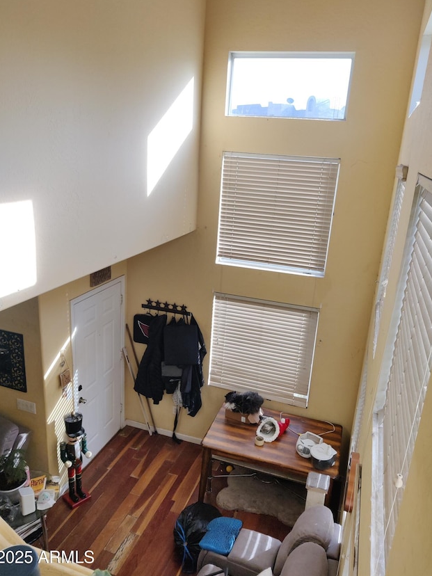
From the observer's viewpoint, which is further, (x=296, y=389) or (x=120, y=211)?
(x=296, y=389)

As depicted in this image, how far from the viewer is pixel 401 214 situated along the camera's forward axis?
2095mm

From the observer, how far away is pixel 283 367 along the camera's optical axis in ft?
14.7

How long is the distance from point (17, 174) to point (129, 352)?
10.8ft

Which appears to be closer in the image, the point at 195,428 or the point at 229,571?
the point at 229,571

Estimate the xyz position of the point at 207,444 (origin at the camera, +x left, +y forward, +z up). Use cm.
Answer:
(8, 396, -148)

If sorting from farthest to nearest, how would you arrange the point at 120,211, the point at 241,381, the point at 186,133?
the point at 241,381 → the point at 186,133 → the point at 120,211

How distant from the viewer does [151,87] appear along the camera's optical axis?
120 inches

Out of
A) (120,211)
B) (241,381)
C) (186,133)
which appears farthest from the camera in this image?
(241,381)

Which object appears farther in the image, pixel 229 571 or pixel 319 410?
pixel 319 410

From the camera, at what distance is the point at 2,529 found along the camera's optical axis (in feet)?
6.64

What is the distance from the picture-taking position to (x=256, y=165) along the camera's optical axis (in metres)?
4.08

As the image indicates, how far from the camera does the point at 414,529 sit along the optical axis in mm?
672

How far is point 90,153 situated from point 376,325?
7.18 feet

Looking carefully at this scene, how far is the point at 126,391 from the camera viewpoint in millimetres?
5140

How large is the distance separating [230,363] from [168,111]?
2.67 m

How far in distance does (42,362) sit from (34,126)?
7.25ft

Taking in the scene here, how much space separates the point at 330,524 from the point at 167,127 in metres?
3.18

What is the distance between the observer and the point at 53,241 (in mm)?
2315

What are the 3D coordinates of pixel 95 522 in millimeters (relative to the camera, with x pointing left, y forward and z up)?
(1097, 3825, -2134)

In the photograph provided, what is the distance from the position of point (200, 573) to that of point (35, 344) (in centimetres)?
220

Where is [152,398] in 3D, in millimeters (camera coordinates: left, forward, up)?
(765, 5015, -1327)

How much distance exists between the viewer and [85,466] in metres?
4.50
